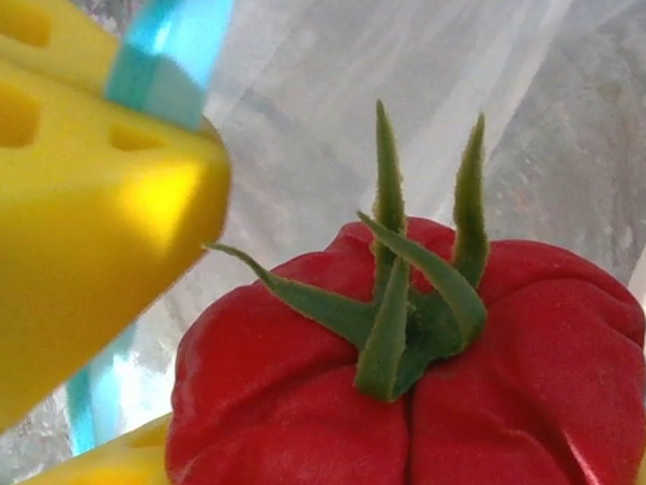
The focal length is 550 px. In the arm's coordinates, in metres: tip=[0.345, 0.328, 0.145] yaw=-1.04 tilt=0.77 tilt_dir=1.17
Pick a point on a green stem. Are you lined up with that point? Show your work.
Green stem: pixel (385, 357)
Where the gripper would land, going straight down: (574, 376)
Offset right in the image ≈ 0.015 m, after correcting for the viewing angle (in raw pixels, the point is left of the landing spot)
Offset up in the image ≈ 0.017 m
Image right, in the arm's axes = (cos(yaw), sin(yaw)) = (cos(-1.04), sin(-1.04)) = (0.506, -0.862)
Image up, in the arm's axes = (-sin(yaw), cos(yaw)) = (0.862, 0.506)
Move = offset right × image right + offset up × image up = 0.015 × (0.506, -0.862) + 0.017 × (0.862, 0.506) = (0.022, -0.004) m
New position = tip + move = (0.345, 0.328) + (0.022, -0.004) = (0.367, 0.324) m
Distance to move = √(0.022² + (-0.004)²) = 0.022 m
Lined up (within 0.02 m)? 0.022 ≥ 0.02, so no
